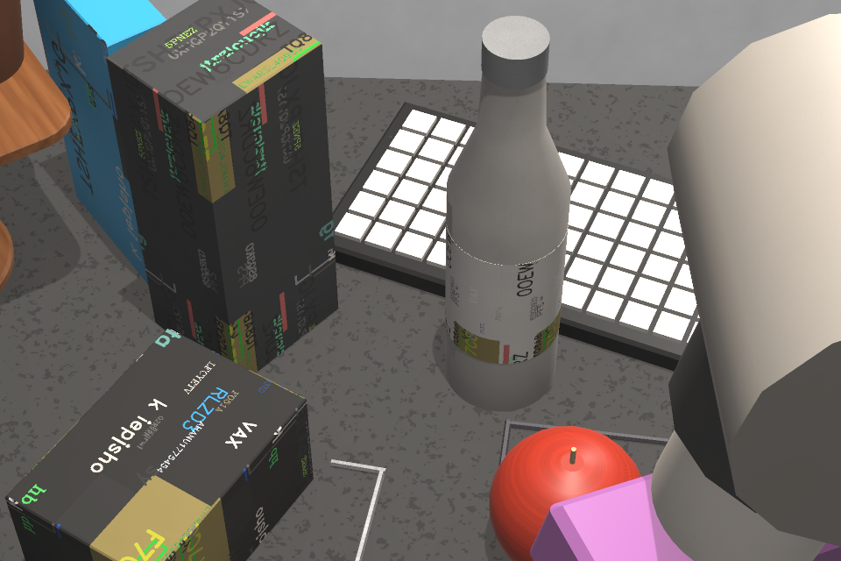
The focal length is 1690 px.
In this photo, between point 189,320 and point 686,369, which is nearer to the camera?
point 686,369

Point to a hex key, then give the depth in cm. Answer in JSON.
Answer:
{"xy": [538, 427], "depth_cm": 88.8}

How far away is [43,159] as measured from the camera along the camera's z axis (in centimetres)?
102.9

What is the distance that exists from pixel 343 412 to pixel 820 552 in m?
0.365

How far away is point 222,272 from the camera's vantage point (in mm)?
842

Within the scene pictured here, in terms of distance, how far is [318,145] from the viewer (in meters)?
0.847

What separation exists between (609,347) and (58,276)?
1.032 ft

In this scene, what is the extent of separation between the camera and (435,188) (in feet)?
3.251

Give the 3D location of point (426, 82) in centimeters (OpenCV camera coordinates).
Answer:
(0.4, -12.5, 107.4)

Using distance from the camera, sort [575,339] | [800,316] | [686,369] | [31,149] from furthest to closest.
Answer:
[575,339]
[31,149]
[686,369]
[800,316]

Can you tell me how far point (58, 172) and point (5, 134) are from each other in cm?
16.1

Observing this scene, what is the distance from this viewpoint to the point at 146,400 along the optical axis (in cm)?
81.9

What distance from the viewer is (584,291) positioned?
933 millimetres

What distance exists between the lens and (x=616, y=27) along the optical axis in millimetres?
1494

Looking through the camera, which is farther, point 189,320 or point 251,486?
point 189,320

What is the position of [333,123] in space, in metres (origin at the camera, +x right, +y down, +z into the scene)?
(-0.054, -0.097, 1.049)

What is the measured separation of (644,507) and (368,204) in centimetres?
43.4

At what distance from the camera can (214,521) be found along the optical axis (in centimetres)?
78.5
